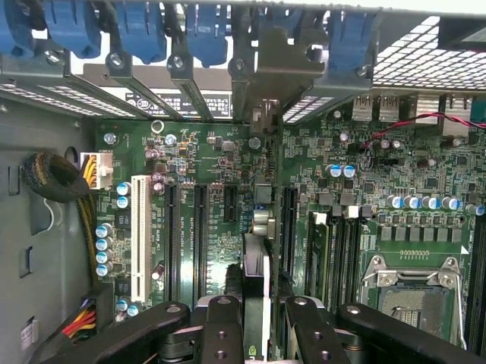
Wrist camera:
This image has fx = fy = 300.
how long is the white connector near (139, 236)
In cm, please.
It measures roughly 8.6 cm.
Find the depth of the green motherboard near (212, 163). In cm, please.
20.9 cm.
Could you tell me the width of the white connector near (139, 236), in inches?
0.5 in wide.
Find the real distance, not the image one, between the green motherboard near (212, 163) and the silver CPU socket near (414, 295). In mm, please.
roughly 177 mm
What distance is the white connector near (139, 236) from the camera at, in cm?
20.1 cm from the camera.
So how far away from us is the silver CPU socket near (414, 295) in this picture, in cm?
Close to 21.9 cm.
